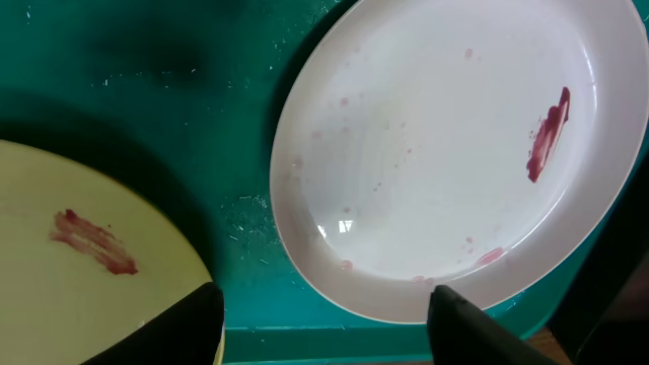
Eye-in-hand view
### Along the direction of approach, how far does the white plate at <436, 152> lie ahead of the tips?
Estimated 9 cm.

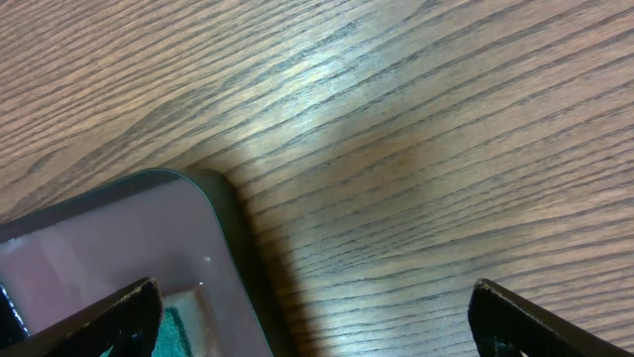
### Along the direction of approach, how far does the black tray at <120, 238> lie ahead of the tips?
Estimated 8 cm.

